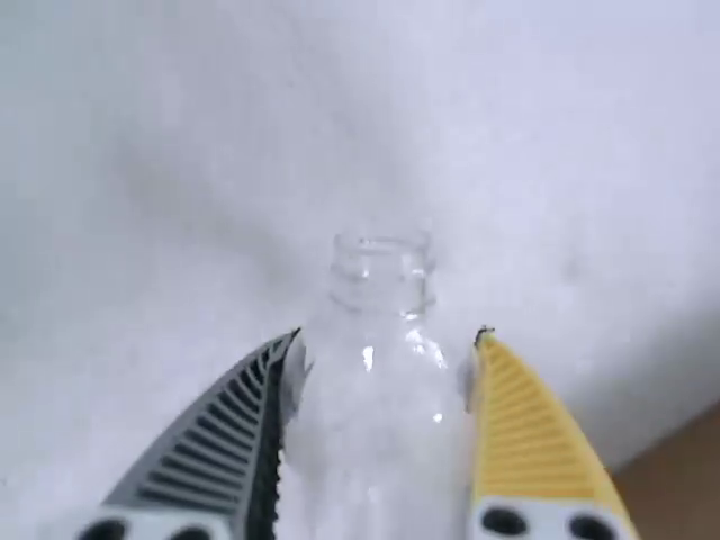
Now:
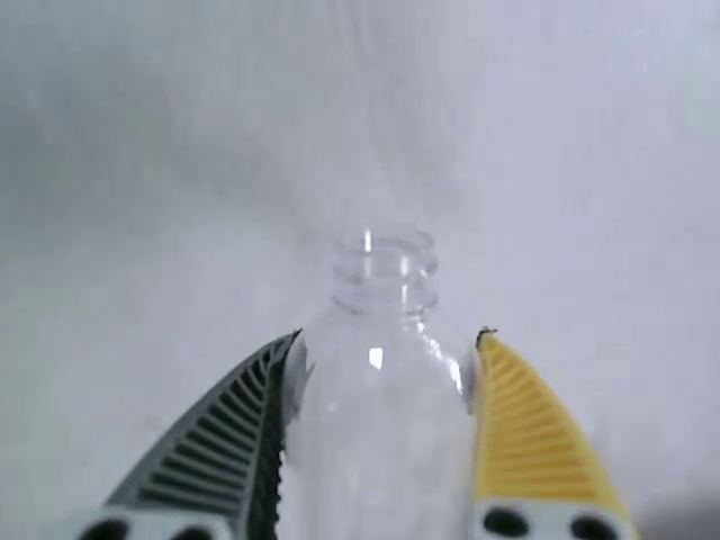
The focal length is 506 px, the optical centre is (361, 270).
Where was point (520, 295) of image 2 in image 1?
[413, 96]
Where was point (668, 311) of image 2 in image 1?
[593, 82]
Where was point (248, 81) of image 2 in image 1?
out of view
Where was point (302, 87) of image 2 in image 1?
out of view
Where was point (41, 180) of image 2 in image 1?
out of view
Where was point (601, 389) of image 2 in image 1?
[537, 187]
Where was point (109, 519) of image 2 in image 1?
on the gripper
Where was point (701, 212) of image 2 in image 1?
out of view
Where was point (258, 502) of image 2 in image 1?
on the gripper
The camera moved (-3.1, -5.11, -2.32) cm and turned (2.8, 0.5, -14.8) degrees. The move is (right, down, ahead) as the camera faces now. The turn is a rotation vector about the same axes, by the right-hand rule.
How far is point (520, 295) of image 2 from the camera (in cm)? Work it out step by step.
In image 1: (413, 96)
Lens distortion: small
Without the rotation = (413, 96) rotated by (-2.8, -0.5, 14.8) degrees = (447, 141)
Parallax in y = 141 - 295 = -154 px
Pixels from centre = 141 - 270 = -129 px
Depth = (focal length * move down - pixels from centre * move ahead) / parallax = (506 * (-5.11) - (-129) * (-2.32)) / (-154) = (-2585.66 - 299.28) / (-154) = -2884.94 / (-154) = 18.7 cm
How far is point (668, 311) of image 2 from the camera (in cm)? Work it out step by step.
In image 1: (593, 82)
Lens distortion: small
Without the rotation = (593, 82) rotated by (-2.8, -0.5, 14.8) degrees = (621, 173)
Parallax in y = 173 - 311 = -138 px
Pixels from centre = 173 - 270 = -97 px
Depth = (focal length * move down - pixels from centre * move ahead) / parallax = (506 * (-5.11) - (-97) * (-2.32)) / (-138) = (-2585.66 - 225.04) / (-138) = -2810.7 / (-138) = 20.4 cm
